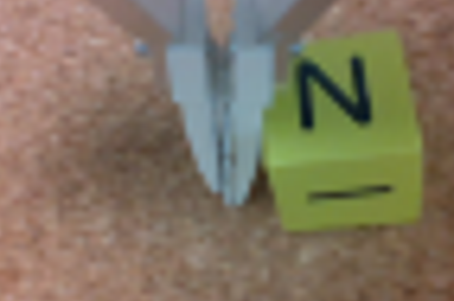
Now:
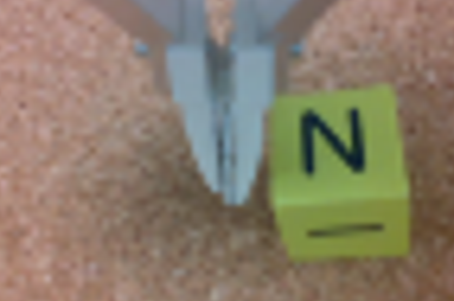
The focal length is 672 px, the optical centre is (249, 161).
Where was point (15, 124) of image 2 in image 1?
[66, 73]
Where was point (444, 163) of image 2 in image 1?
out of view
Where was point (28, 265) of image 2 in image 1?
[90, 225]
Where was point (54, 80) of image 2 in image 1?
[106, 24]
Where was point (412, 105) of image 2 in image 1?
out of view
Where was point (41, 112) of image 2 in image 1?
[94, 59]
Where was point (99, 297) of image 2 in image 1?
[174, 260]
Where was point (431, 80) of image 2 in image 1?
out of view
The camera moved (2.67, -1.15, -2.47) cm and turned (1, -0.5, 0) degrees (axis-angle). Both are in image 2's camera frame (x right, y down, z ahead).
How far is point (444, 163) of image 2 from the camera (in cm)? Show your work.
Same point in image 1: out of view, so can't triangulate
Estimated depth ≈ 20.5 cm
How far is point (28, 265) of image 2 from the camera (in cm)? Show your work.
Same point in image 1: (90, 225)
Lens distortion: small
Corrected for the turn = (90, 225) rotated by (-1, 0.5, 0) degrees = (96, 237)
Parallax in x = 96 - 28 = 68 px
Pixels from centre = 96 - 249 = -153 px
Depth = (focal length * move right - pixels from centre * move ahead) / parallax = (672 * 2.67 - (-153) * (-2.47)) / 68 = (1794.24 - 377.91) / 68 = 1416.33 / 68 = 20.8 cm
